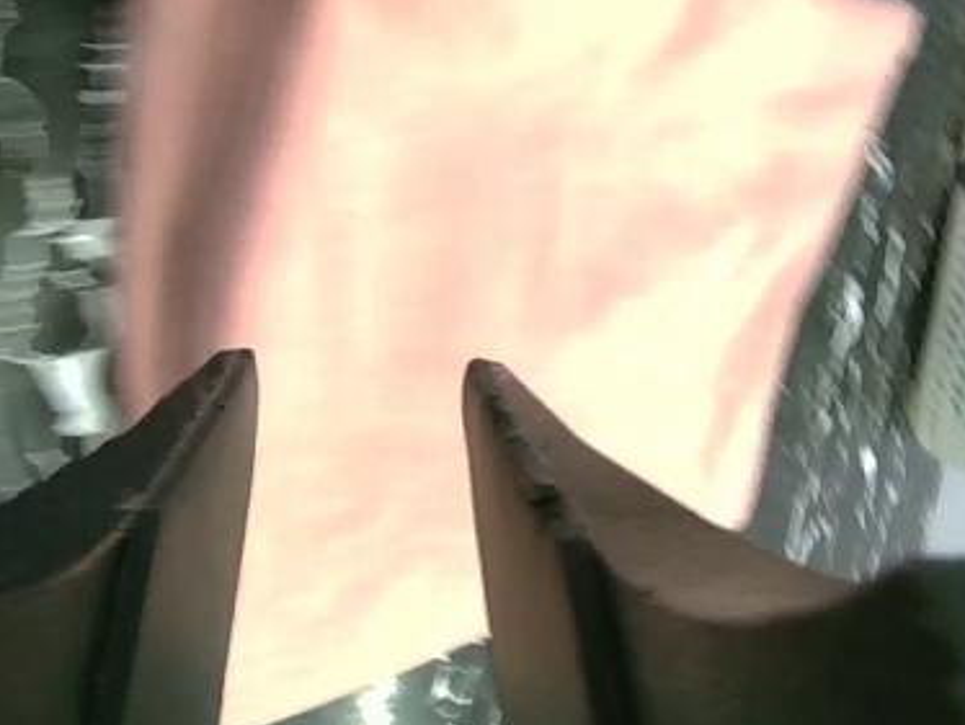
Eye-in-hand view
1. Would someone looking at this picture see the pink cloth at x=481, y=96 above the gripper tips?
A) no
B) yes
B
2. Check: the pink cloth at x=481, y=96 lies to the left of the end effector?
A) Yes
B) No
B
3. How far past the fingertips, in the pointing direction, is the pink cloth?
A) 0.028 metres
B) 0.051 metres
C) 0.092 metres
C
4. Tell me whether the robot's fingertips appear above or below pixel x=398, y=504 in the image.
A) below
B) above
B
